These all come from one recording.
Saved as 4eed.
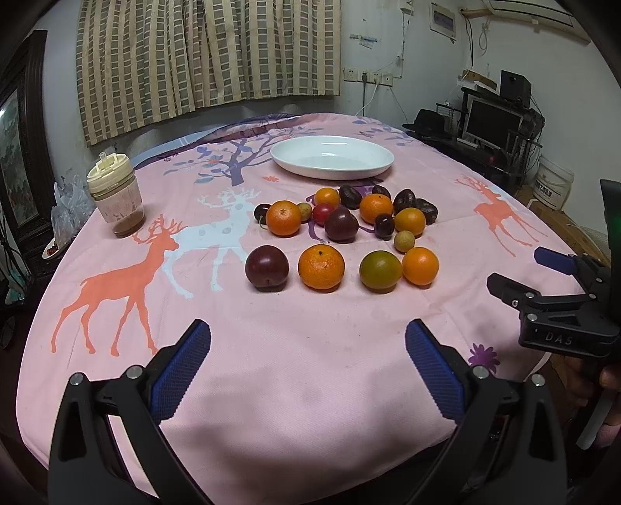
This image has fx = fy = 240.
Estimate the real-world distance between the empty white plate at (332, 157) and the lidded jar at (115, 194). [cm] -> 44.0
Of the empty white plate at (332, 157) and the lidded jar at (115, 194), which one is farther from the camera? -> empty white plate
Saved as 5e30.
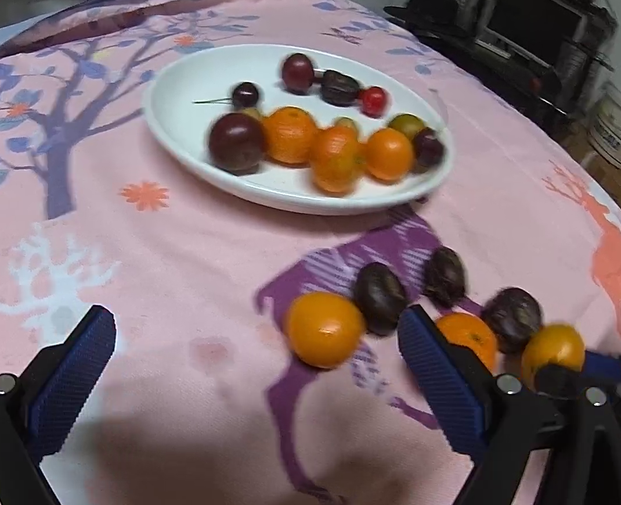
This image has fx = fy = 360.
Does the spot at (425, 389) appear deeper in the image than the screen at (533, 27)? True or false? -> false
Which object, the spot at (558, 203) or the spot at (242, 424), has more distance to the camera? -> spot at (558, 203)
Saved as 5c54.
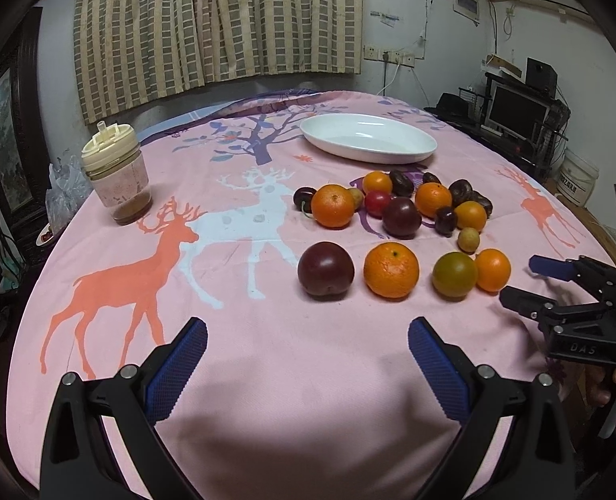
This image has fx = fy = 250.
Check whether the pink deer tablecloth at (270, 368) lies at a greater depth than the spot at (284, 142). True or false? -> false
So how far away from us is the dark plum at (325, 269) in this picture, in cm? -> 16.8
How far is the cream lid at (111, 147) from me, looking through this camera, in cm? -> 19.9
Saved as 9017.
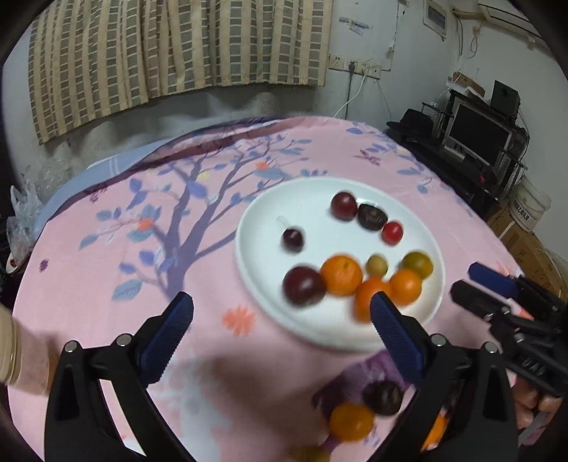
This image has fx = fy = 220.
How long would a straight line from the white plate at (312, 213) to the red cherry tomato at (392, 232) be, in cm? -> 11.5
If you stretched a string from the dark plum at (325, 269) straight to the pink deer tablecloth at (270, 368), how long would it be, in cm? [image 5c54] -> 7.6
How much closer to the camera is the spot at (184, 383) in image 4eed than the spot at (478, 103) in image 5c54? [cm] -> 106.5
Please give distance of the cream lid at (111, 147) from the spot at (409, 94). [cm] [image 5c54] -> 153.9
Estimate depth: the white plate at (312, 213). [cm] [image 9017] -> 30.7
